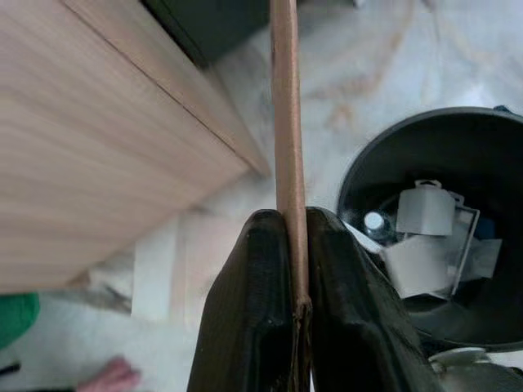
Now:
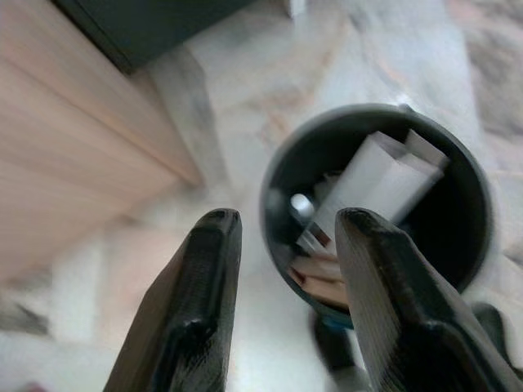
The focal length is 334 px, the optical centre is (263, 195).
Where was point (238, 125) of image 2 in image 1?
[304, 115]
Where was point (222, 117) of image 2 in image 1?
hidden
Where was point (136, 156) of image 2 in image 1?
[210, 142]
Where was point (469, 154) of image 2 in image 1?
out of view
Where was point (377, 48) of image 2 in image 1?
[452, 27]
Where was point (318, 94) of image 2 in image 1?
[387, 80]
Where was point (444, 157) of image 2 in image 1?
out of view
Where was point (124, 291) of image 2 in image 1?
[197, 276]
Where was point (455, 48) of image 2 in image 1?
out of view
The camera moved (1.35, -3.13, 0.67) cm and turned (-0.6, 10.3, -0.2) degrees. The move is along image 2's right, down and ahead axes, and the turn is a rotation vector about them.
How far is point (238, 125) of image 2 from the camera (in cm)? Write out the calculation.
Same point in image 1: (304, 115)
Lens distortion: small
With the camera's turn undone = (304, 115) rotated by (0.6, -10.3, 0.2) degrees = (244, 112)
Disparity in y = 112 - 125 = -13 px
Pixels from centre = 112 - 195 = -83 px
Depth = (focal length * move down - pixels from centre * move ahead) / disparity = (334 * (-3.13) - (-83) * 0.67) / (-13) = (-1045.42 - (-55.61)) / (-13) = -989.81 / (-13) = 76.1 cm
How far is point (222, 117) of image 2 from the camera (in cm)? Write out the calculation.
Same point in image 1: hidden, so can't triangulate
Estimated depth ~ 77.7 cm
